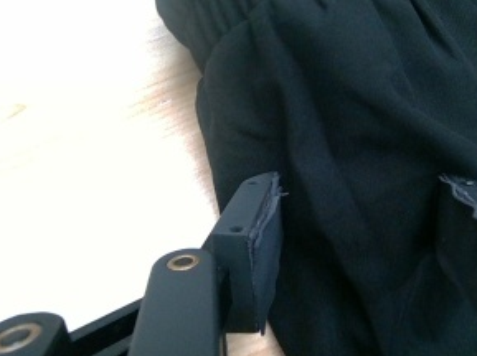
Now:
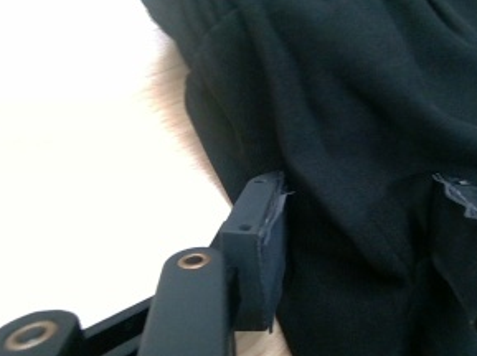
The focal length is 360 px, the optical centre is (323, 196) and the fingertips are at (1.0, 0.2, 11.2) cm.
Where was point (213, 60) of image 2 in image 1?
[224, 66]
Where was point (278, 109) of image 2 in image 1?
[283, 113]
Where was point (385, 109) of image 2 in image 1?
[384, 111]
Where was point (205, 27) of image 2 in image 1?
[218, 37]
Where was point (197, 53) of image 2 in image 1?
[209, 60]
